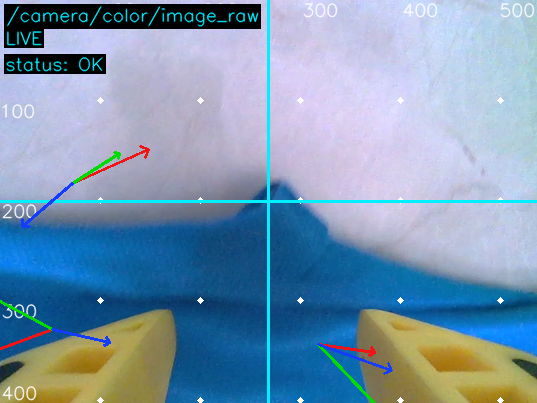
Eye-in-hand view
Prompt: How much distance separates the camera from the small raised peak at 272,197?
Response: 0.109 m or so.

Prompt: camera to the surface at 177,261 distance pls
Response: It's roughly 0.106 m from the lens.

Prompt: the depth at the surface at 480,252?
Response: Estimated at 0.146 m.

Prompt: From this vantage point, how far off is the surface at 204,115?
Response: Roughly 0.099 m from the viewpoint.

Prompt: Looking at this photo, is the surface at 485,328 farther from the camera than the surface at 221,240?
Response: yes

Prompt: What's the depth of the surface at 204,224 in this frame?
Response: It's 0.107 m away.

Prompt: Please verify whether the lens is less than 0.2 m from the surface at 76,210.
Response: yes

